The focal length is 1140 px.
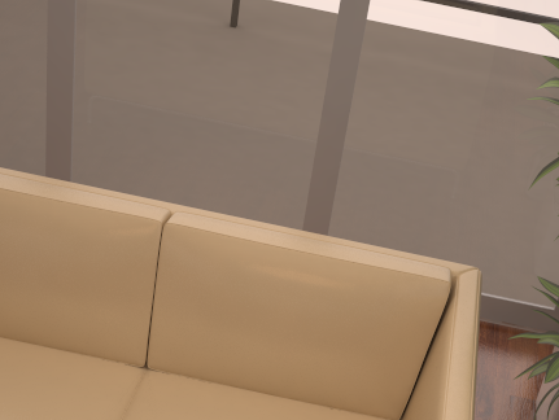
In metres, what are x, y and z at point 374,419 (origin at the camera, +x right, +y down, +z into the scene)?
(0.27, 0.59, 3.22)

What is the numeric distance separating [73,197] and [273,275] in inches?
23.4

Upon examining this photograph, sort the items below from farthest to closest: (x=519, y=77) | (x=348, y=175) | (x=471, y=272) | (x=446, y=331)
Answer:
(x=348, y=175) > (x=519, y=77) > (x=471, y=272) > (x=446, y=331)

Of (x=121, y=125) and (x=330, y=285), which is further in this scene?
(x=121, y=125)

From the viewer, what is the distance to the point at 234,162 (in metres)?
4.38

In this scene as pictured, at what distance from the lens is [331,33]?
4.09 m

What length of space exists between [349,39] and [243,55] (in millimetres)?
386

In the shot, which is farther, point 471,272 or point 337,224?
point 337,224

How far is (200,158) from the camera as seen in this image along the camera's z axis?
440cm

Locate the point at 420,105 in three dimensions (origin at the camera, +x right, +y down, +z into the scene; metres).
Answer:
(0.50, -0.36, 4.15)

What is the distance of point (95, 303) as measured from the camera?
10.6ft

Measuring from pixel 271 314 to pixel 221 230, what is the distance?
0.27m

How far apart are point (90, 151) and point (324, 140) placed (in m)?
0.91

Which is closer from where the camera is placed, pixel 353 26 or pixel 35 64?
pixel 353 26

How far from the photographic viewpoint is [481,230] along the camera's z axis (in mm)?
4324

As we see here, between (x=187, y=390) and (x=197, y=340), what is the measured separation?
147mm

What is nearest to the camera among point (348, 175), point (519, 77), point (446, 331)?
point (446, 331)

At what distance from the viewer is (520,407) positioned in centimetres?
403

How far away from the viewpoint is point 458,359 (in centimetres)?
283

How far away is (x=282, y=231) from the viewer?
3276mm

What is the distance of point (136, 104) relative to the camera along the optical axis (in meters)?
4.35

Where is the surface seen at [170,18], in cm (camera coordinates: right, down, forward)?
(-38, -66, 417)

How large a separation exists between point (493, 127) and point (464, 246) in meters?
0.49
